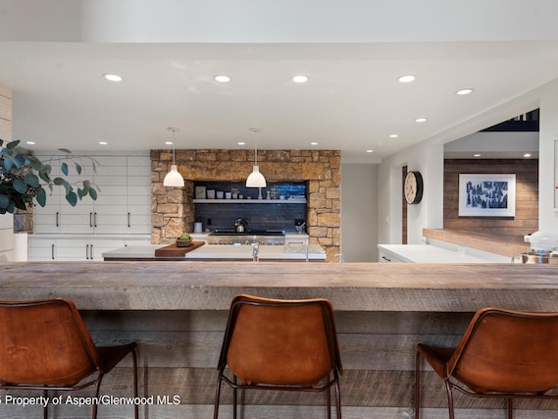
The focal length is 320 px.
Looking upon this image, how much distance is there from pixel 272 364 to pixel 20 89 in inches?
119

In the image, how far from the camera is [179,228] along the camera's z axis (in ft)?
17.7

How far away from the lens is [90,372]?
117 cm

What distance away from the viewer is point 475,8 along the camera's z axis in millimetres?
1510

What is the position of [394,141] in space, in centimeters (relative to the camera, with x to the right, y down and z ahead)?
(169, -99, 470)

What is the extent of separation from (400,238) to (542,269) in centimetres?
435

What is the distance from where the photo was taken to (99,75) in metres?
2.35

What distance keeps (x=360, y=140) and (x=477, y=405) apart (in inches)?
147

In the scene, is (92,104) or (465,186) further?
(465,186)

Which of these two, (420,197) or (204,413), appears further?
(420,197)

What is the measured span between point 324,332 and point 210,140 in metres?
3.99

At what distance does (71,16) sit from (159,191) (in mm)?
4048

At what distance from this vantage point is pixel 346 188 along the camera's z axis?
7.05 m

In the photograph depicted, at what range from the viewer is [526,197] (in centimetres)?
568

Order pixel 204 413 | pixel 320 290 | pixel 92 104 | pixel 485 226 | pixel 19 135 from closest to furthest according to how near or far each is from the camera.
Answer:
pixel 320 290 → pixel 204 413 → pixel 92 104 → pixel 19 135 → pixel 485 226

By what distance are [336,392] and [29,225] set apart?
20.7ft

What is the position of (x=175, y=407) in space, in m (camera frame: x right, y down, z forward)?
(-0.49, 0.93, 1.51)

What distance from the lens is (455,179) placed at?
5.76m

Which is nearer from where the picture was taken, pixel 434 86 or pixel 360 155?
pixel 434 86

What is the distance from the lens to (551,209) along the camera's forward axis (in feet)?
7.40

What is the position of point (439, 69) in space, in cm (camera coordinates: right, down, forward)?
(111, -96, 221)

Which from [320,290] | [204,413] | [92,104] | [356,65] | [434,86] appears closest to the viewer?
[320,290]

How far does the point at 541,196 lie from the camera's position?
2.37m
